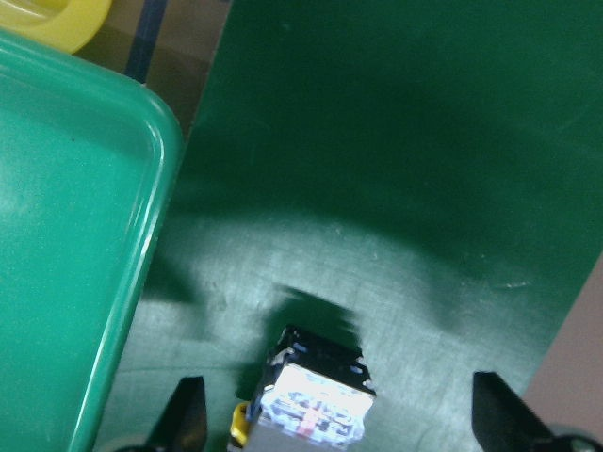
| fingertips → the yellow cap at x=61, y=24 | 17.4 cm |
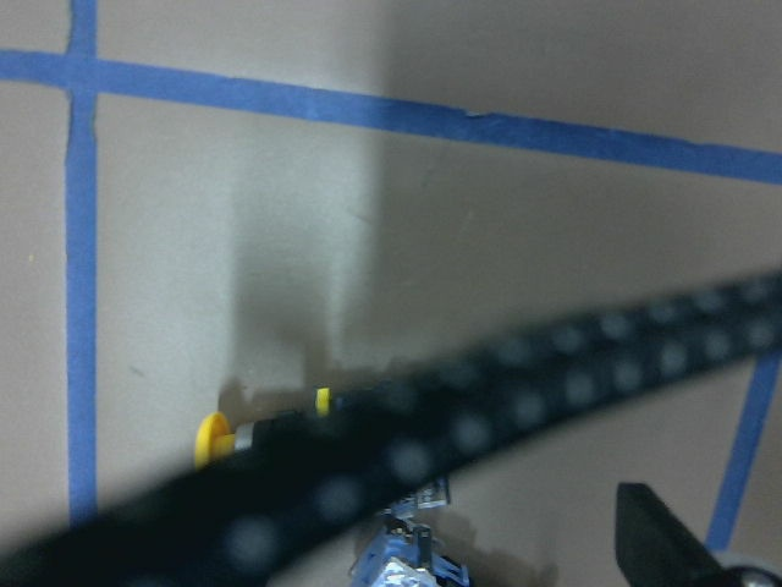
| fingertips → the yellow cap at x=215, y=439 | 8.1 cm |
